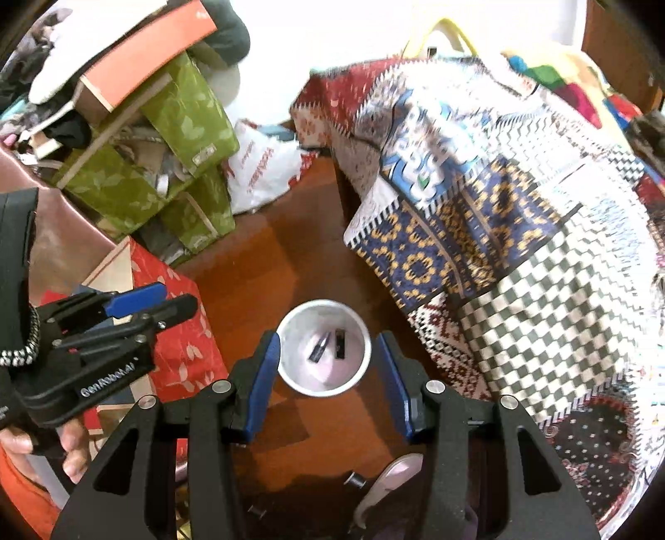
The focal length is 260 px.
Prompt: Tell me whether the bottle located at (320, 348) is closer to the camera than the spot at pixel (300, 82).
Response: Yes

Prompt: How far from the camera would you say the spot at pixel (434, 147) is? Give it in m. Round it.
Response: The spot at pixel (434, 147) sits about 0.24 m away.

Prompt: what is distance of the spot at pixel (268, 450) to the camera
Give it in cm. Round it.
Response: Approximately 56 cm.

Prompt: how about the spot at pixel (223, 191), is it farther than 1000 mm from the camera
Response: No

